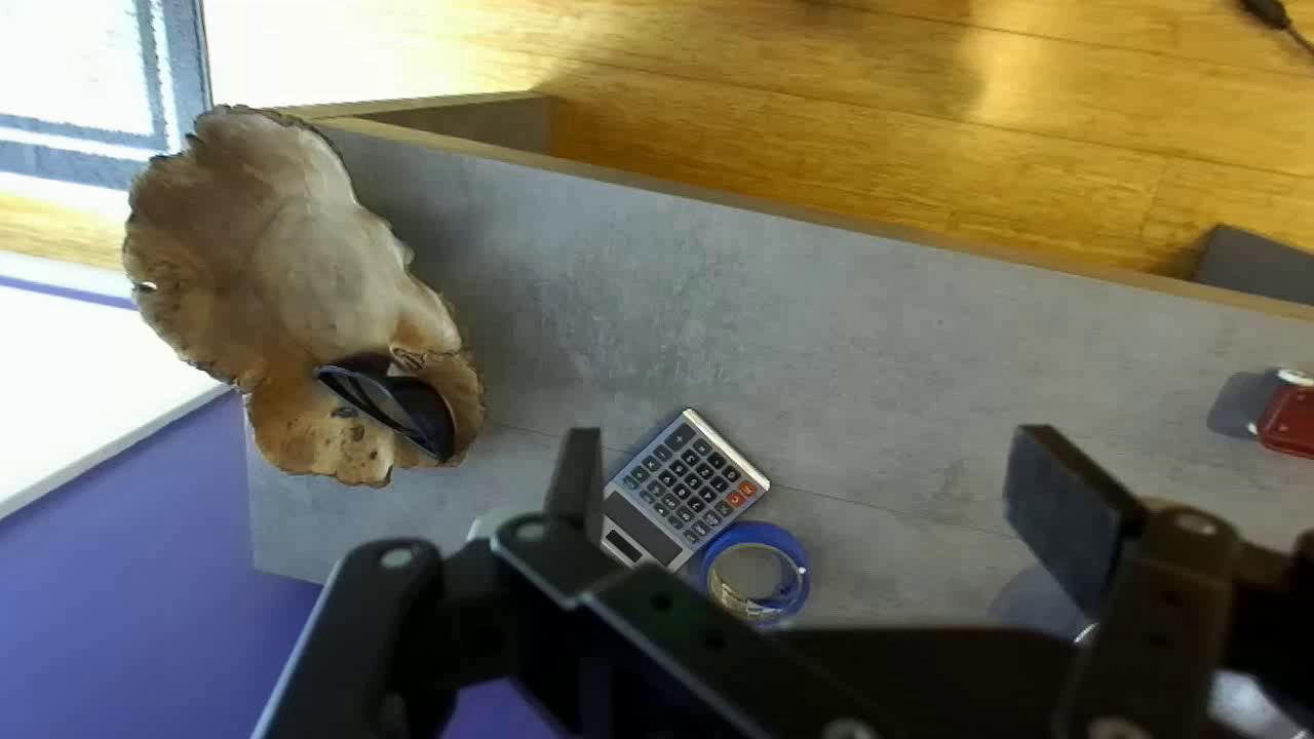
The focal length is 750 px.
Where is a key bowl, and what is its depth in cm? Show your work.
Location: (297, 257)
Endpoints: (179, 152), (410, 468)
Apparent size = √((410 − 179)² + (468 − 152)²) = 391 px
Real size ≈ 29.3 cm
Distance = focal length × real size / apparent size = 750 × 29.3 / 391 = 56.2 cm
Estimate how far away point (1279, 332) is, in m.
0.530
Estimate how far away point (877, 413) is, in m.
0.599
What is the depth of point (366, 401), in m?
0.616
